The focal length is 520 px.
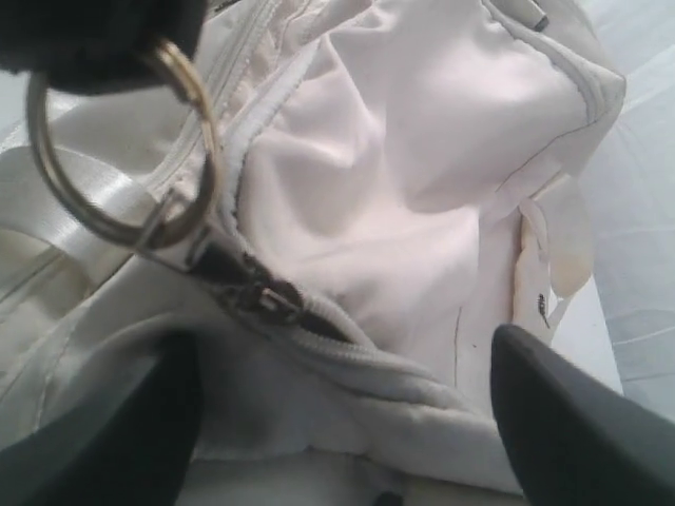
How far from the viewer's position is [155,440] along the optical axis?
3.76 inches

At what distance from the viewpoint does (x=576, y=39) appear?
0.42 m

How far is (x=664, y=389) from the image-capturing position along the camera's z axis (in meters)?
0.63

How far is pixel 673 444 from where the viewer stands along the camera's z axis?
2.81 inches

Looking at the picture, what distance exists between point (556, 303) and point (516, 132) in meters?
0.20

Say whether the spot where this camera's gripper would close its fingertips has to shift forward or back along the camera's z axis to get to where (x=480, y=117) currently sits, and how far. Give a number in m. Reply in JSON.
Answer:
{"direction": "forward", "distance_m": 0.225}

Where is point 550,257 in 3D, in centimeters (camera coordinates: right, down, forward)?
(19.0, 2.3, 46.6)

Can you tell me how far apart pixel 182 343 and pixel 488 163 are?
1.001 ft

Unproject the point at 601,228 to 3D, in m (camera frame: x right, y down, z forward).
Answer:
(0.378, -0.005, 0.747)

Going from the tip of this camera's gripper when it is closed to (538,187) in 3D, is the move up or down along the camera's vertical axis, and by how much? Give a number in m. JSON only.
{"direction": "up", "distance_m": 0.070}

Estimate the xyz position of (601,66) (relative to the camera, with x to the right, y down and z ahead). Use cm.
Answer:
(21.0, -13.0, 41.6)

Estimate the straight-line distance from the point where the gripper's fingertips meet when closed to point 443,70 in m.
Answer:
0.27

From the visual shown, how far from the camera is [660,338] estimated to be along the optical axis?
645mm

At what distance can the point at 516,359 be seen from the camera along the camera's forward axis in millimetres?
103

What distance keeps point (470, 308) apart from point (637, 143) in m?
0.53

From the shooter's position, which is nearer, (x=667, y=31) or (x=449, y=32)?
(x=449, y=32)

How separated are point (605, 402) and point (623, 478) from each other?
0.02 m

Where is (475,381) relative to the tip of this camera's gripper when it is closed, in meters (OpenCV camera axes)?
(0.089, 0.064, 0.220)

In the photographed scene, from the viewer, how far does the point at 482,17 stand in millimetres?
383

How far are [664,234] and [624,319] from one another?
4.76 inches

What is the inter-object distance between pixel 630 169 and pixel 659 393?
0.986ft

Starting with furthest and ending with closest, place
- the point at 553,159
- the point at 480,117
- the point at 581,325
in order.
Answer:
the point at 581,325 → the point at 553,159 → the point at 480,117

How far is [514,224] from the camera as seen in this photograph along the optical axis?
1.424 feet

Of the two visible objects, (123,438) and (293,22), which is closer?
(123,438)

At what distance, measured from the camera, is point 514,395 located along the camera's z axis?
106mm

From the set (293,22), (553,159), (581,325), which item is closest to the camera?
(293,22)

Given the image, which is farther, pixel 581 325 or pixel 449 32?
pixel 581 325
